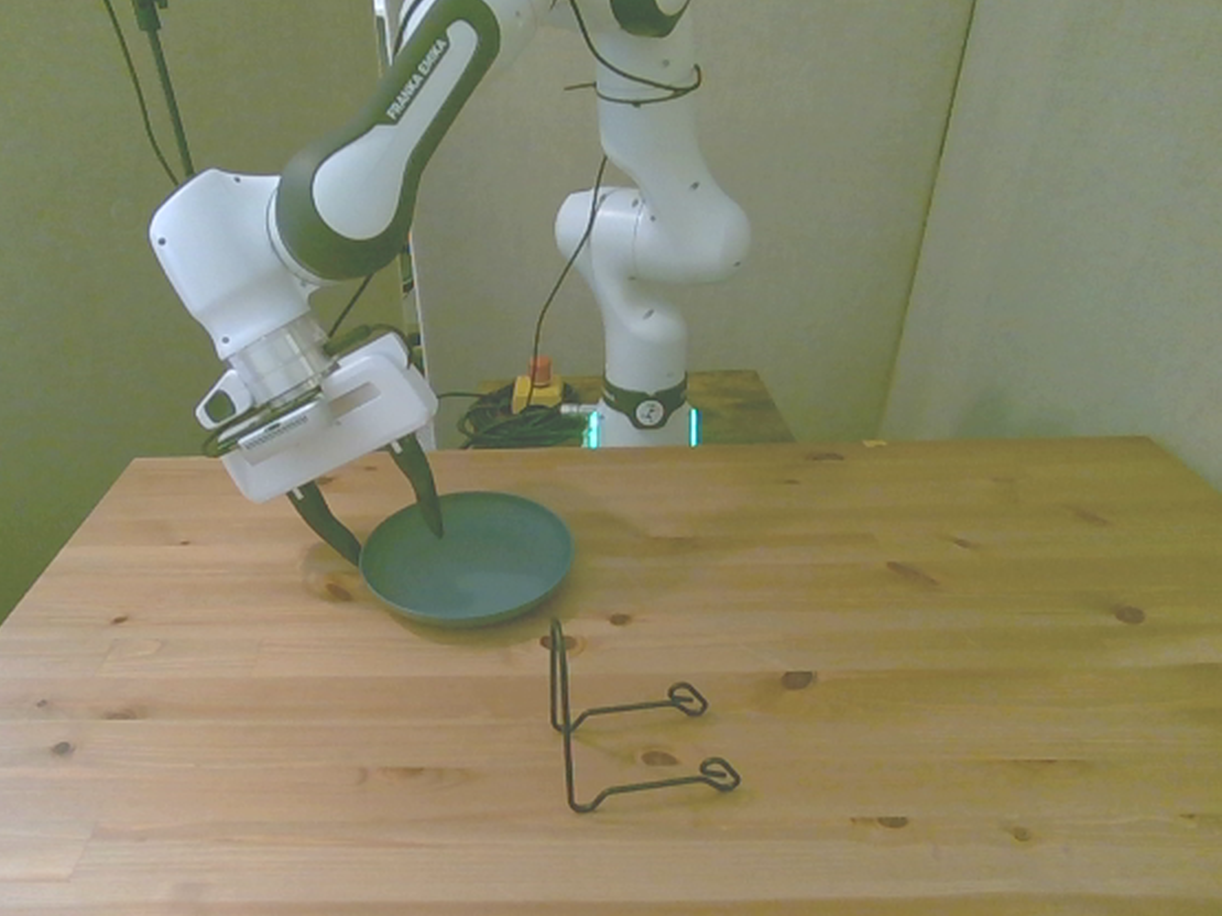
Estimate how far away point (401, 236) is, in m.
0.653
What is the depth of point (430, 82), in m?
0.653
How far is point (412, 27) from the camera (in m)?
0.668
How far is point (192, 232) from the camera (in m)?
0.662
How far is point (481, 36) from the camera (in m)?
0.674
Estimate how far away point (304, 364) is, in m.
0.707
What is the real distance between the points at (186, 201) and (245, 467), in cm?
22.7
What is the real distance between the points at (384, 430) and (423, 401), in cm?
4.3
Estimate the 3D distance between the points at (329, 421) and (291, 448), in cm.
4.6
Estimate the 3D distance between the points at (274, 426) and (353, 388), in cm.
8.4
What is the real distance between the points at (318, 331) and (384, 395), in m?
0.078
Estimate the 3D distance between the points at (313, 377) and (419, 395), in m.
0.091
